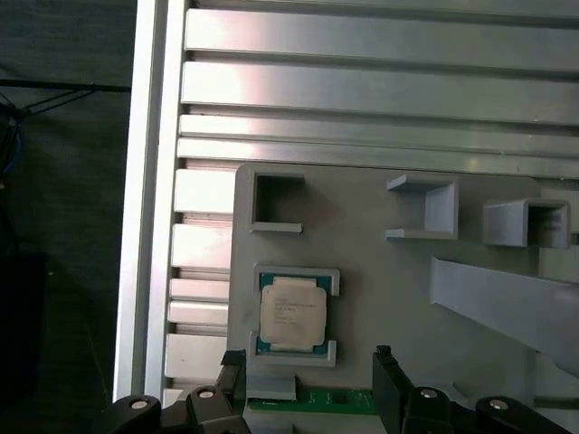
<question>camera to the cpu seen at (292, 311) distance pls
Answer in m.</question>
<answer>Approximately 0.235 meters.</answer>
<question>Looking at this photo, what's the depth of the grey fixture plate seen at (388, 297) in m?</question>
<answer>Approximately 0.250 meters.</answer>
<question>Need the farther of point (42, 23) and point (482, 212) from the camera.</question>
<answer>Point (42, 23).</answer>
<question>Judging by depth only, is point (184, 404) nearer to the viewer than point (68, 209)? (Y/N)</question>
<answer>Y.</answer>
<question>what is distance of point (92, 51) to the camera
Answer in m.</question>
<answer>Approximately 1.123 meters.</answer>
<question>What's the depth of point (55, 371) in this frame in m?</question>
<answer>Approximately 1.085 meters.</answer>
<question>Range to point (16, 252) in m?</question>
<answer>Approximately 1.084 meters.</answer>
